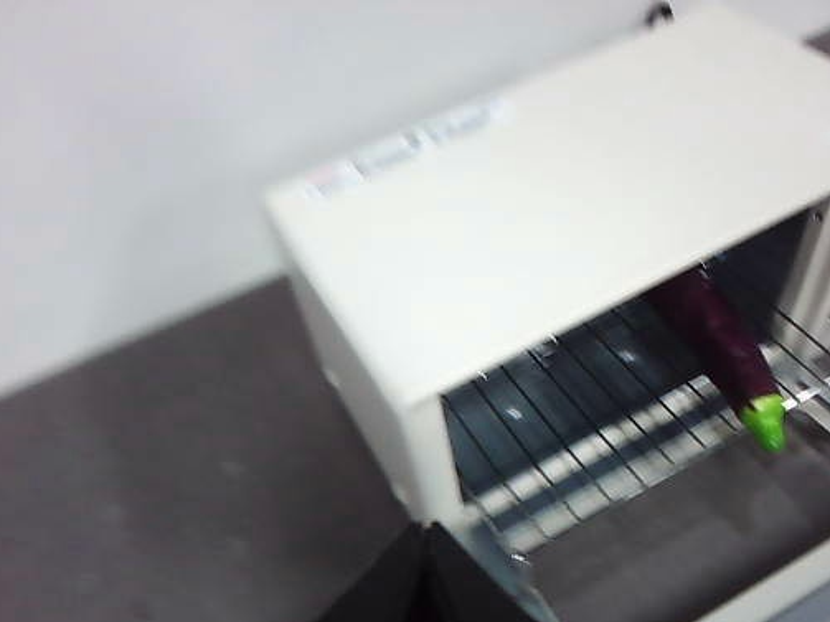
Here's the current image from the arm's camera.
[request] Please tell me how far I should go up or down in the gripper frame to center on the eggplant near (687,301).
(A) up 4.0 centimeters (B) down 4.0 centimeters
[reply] B
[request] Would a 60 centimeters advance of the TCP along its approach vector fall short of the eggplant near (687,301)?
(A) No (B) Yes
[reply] A
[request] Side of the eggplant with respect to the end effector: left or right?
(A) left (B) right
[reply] B
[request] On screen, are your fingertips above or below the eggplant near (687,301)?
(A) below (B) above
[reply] A
